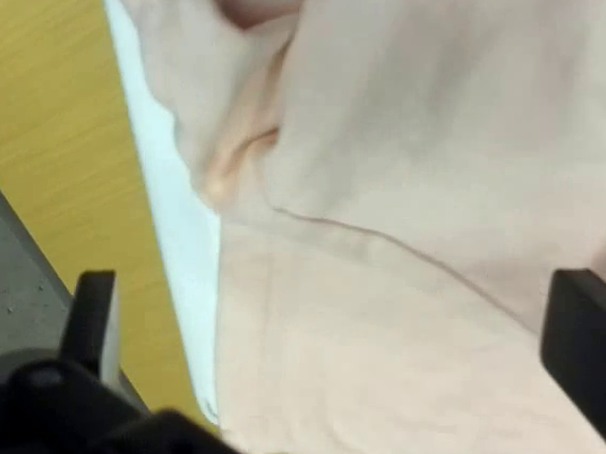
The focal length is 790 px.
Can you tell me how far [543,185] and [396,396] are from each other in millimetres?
99

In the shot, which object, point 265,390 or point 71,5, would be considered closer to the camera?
point 265,390

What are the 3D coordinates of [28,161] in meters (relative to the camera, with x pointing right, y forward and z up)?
(-0.172, 0.475, 0.041)

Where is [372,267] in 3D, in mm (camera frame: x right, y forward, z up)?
(23, 276, -14)

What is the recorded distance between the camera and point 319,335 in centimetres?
29.7

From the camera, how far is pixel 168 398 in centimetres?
54.7

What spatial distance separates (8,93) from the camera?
45.6cm

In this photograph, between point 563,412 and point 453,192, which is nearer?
point 453,192

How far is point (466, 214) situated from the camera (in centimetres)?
25.5

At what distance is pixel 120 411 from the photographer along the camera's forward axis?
0.103 m

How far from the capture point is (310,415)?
31.2 centimetres

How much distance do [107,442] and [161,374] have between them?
1.506ft

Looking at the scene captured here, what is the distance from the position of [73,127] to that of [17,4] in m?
0.077

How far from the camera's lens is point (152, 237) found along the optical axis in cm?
48.2

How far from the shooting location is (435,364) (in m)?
0.291

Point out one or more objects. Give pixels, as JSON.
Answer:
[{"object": "cloth", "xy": [474, 100]}]

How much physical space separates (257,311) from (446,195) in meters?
0.087

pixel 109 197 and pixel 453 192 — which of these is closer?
pixel 453 192
